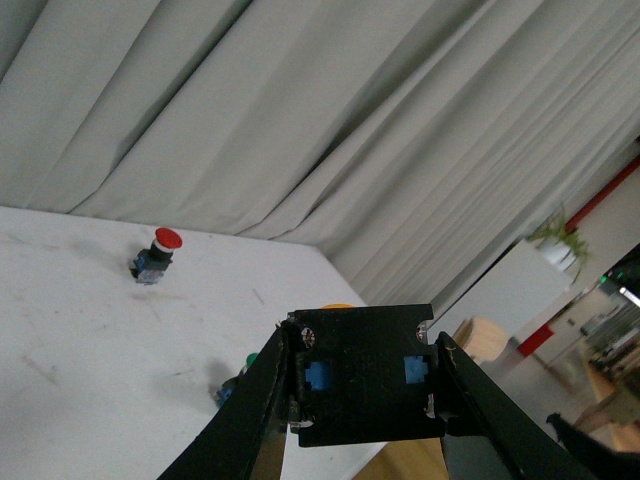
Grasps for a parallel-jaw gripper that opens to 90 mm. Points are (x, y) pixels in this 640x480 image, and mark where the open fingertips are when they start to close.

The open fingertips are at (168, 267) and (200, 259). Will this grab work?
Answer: No

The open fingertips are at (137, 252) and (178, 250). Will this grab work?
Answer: Yes

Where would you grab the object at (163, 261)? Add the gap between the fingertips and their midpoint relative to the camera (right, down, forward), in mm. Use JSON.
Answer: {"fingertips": [[139, 239], [177, 264]], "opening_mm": 58, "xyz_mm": [-217, 8, 534]}

